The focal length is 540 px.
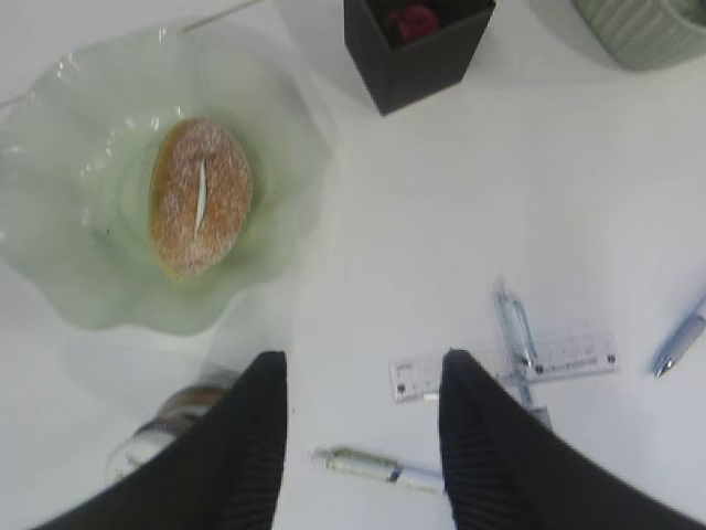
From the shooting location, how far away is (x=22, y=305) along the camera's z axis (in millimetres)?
409

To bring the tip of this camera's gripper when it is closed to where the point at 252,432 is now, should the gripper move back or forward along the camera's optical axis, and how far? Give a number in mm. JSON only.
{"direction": "back", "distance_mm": 35}

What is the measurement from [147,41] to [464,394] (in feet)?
1.23

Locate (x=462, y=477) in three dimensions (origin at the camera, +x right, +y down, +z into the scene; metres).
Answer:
(0.020, 0.043, 0.101)

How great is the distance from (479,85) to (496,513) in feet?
1.31

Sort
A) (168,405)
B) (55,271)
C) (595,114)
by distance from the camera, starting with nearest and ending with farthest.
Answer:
1. (168,405)
2. (55,271)
3. (595,114)

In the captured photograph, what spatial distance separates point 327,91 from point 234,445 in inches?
15.20

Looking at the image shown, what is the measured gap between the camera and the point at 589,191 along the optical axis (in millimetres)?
422

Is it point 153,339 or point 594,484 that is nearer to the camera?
point 594,484

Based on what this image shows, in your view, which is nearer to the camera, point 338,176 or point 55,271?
point 55,271

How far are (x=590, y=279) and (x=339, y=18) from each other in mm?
286

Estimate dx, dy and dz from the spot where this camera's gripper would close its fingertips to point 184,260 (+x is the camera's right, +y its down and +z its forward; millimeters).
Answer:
(-118, -23, 250)

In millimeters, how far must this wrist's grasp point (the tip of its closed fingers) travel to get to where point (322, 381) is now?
290

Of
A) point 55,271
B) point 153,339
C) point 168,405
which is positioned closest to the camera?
point 168,405

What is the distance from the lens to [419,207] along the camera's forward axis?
420 mm

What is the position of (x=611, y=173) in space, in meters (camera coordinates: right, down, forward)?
(0.200, -0.057, 0.424)

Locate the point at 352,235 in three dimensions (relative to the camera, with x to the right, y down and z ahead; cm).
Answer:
(-0.1, -0.9, 41.7)

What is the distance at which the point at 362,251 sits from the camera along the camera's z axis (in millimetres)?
415

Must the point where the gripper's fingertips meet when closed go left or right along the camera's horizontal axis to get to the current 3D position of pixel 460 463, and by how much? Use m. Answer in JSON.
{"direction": "right", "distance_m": 0.018}

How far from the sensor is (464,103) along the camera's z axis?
43.3 centimetres

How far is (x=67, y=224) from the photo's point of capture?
39.6cm

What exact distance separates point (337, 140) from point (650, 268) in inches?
10.15

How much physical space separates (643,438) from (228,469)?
406 mm

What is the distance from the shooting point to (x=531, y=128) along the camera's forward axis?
0.43 m

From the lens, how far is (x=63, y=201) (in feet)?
1.30

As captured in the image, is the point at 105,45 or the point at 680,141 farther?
the point at 680,141

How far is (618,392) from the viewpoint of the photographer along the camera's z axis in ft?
1.31
